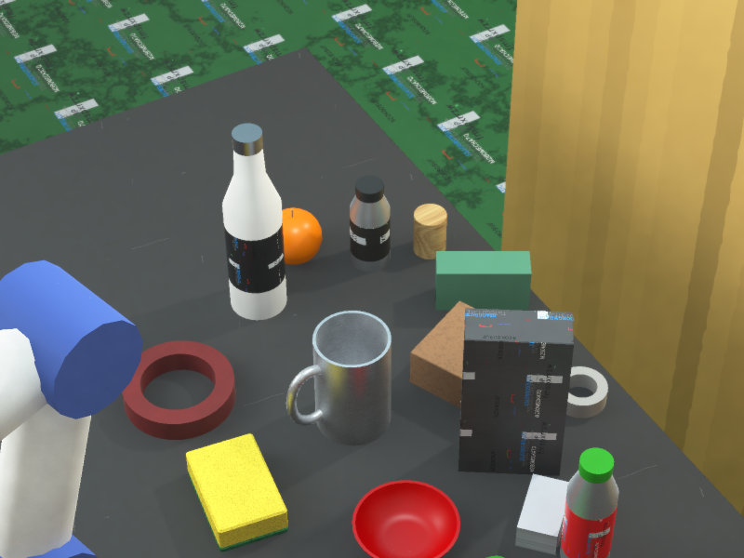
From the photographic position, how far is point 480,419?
163.7 centimetres

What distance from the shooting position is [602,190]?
2.33 metres

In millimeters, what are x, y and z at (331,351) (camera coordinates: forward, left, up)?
(1717, 40, -71)

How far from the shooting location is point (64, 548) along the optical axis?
1.34 meters

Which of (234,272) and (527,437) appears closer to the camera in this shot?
(527,437)

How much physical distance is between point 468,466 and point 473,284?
0.22m

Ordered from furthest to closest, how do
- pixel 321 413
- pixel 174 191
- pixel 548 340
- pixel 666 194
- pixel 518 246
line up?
pixel 518 246 → pixel 666 194 → pixel 174 191 → pixel 321 413 → pixel 548 340

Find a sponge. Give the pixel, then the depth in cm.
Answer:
(236, 492), 163.5 cm

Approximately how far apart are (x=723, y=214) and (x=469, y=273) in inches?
17.20

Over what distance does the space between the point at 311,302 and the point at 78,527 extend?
36.7 centimetres

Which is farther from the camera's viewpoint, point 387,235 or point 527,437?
point 387,235

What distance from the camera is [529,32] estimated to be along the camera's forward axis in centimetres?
235.1

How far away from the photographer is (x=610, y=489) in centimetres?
153.8

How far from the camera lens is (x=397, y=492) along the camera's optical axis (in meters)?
1.65

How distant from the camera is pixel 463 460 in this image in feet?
5.51

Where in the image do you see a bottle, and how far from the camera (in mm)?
(590, 508), 1539 mm

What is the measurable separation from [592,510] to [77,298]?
0.54 m

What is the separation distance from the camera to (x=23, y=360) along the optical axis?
122.4cm

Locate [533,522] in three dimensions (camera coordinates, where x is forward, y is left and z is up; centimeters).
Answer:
(161.4, -14.9, -22.5)
